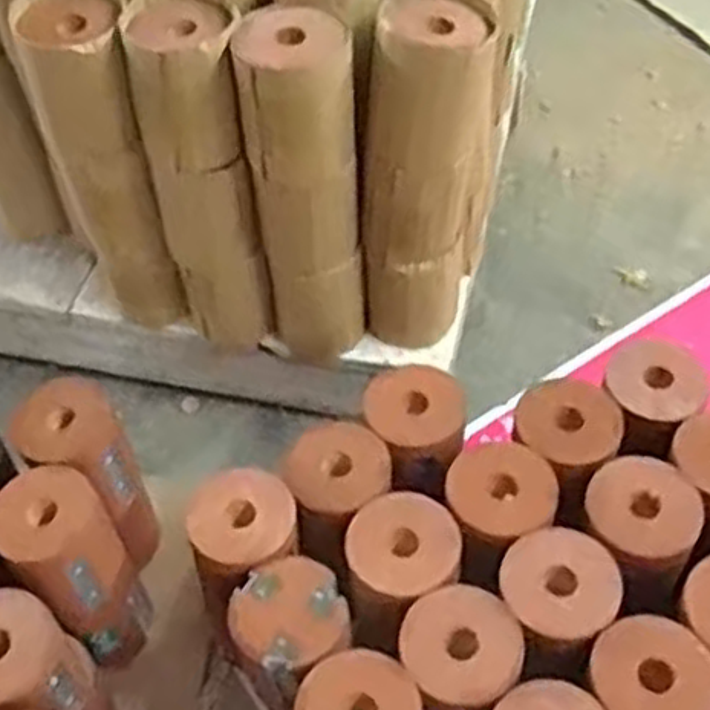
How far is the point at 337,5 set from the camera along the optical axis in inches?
27.79

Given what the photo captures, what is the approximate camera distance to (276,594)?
2.209ft

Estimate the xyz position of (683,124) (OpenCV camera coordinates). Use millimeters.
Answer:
(409, -287, 1250)

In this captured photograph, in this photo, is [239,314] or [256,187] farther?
[239,314]

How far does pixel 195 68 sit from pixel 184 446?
1.395ft

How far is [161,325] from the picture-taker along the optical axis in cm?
93.6

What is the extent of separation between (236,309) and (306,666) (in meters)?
0.35

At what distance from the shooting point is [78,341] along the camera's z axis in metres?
0.99

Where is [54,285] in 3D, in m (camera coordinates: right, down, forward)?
(-0.295, -0.068, 0.965)

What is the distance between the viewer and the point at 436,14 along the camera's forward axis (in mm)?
704

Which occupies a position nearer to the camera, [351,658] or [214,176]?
[351,658]

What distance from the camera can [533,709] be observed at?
1.981 ft

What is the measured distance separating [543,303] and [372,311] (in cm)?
28.9

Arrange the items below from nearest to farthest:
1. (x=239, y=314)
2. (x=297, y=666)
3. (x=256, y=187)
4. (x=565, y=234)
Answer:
(x=297, y=666) → (x=256, y=187) → (x=239, y=314) → (x=565, y=234)

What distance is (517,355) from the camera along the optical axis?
3.387ft

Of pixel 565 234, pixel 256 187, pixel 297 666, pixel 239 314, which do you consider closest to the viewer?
pixel 297 666

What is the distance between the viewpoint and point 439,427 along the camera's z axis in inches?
30.15

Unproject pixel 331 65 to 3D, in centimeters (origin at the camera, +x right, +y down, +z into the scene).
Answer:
(-1.6, -19.6, 67.1)

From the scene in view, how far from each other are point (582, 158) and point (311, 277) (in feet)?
1.78

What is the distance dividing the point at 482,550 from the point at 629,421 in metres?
0.15

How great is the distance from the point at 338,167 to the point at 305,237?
7.3 centimetres

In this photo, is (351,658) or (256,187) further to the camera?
(256,187)

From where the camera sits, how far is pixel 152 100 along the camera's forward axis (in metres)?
0.71
